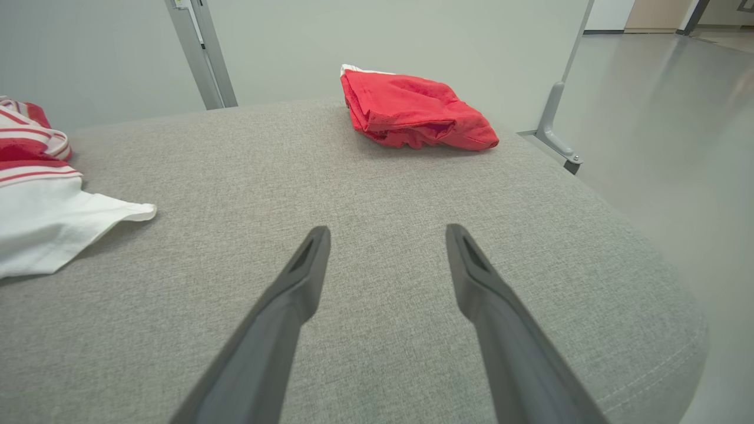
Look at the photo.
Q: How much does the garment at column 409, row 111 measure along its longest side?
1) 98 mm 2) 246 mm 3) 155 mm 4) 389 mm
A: 3)
